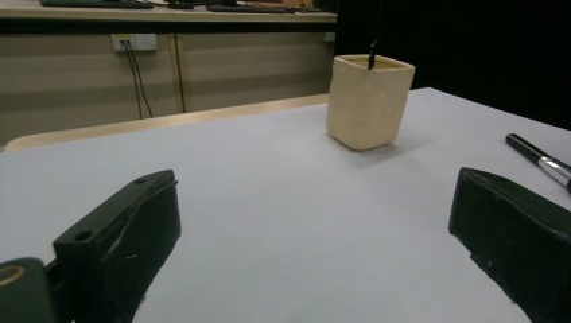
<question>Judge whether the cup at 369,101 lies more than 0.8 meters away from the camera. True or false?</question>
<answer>false</answer>
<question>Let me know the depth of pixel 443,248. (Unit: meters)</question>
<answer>about 0.25 meters</answer>
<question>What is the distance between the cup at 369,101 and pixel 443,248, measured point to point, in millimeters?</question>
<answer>about 179 millimeters</answer>
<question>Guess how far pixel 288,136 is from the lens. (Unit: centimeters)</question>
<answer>about 42 centimeters</answer>
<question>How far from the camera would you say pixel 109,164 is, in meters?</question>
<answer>about 0.33 meters</answer>
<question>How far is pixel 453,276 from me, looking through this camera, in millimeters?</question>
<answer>about 221 millimeters</answer>
